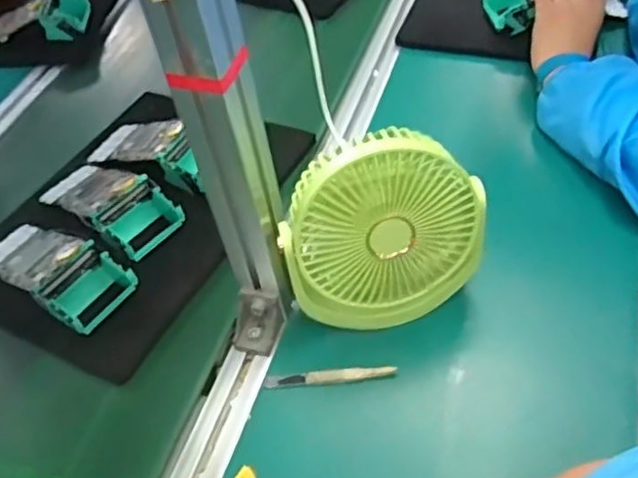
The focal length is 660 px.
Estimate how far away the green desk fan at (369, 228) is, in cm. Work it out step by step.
Edges: (278, 225), (486, 225)
True span parallel to the image plane ≈ 16.8 cm
Span in the image = 486 − 278 = 208 px
Depth = focal length × true span ÷ span in the image = 660 × 16.8 ÷ 208 = 53.3 cm
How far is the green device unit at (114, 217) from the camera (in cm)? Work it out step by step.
Edges: (70, 174), (169, 237)
True span parallel to the image plane ≈ 12.1 cm
Span in the image = √((169 − 70)² + (237 − 174)²) = 117 px
Depth = focal length × true span ÷ span in the image = 660 × 12.1 ÷ 117 = 68.3 cm
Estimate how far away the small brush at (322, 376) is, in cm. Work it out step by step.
Edges: (264, 383), (397, 372)
True span parallel to the image plane ≈ 11.2 cm
Span in the image = √((397 − 264)² + (383 − 372)²) = 133 px
Depth = focal length × true span ÷ span in the image = 660 × 11.2 ÷ 133 = 55.6 cm
